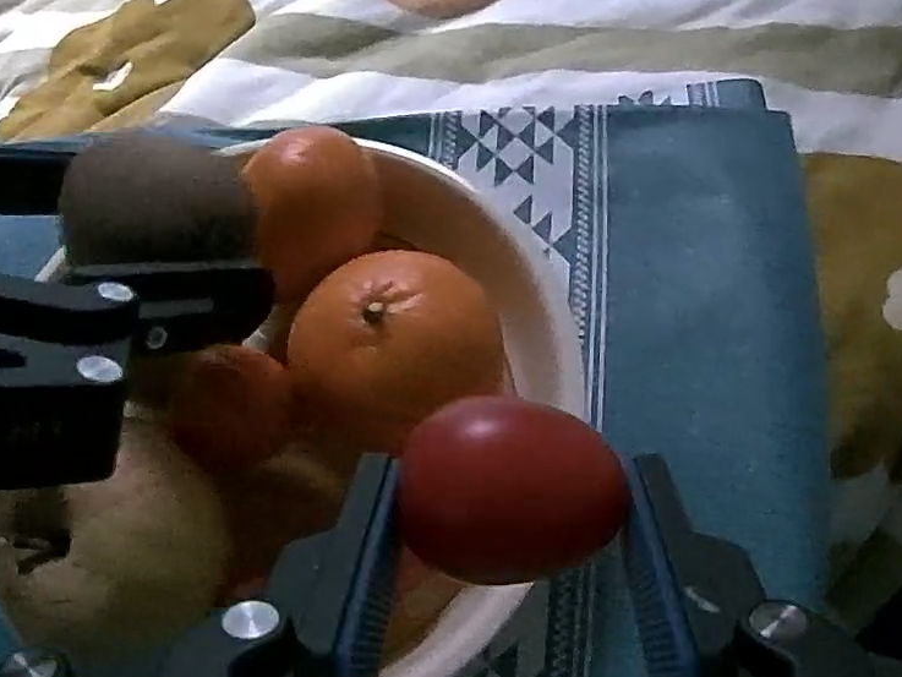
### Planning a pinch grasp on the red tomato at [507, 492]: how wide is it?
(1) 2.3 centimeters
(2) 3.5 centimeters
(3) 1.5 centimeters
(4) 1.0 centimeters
2

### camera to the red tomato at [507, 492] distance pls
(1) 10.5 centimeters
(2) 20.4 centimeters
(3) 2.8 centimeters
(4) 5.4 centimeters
1

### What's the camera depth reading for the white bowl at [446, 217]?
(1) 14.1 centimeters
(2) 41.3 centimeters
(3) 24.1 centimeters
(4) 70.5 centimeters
3

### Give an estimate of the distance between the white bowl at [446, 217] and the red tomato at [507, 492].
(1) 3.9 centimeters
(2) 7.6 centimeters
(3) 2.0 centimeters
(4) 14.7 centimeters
4

